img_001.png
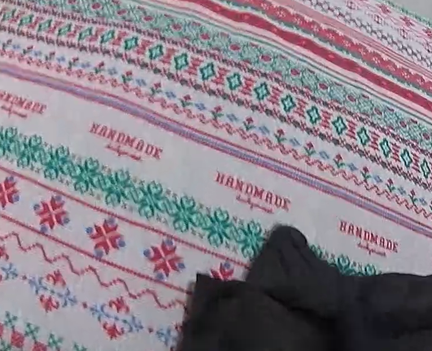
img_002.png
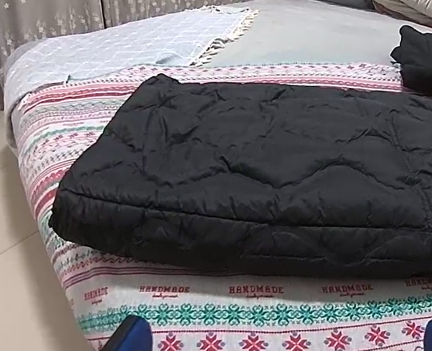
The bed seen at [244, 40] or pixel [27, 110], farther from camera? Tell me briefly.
The farther one is the bed seen at [244, 40].
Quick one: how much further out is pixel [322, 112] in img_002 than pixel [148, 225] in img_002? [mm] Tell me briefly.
It's 102 millimeters deeper.
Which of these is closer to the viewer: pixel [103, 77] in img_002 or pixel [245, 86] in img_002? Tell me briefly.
Pixel [245, 86] in img_002, I think.
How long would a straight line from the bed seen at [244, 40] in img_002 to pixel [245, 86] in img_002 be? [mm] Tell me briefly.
About 552 millimeters.
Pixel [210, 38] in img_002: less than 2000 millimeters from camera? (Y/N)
Y.
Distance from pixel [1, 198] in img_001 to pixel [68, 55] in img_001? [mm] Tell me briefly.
The distance is about 90 millimeters.
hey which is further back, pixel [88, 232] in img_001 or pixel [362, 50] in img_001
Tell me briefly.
Pixel [362, 50] in img_001 is deeper.
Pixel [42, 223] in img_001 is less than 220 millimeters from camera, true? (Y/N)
Y.
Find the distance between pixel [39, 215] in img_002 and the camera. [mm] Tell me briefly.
About 407 millimeters.
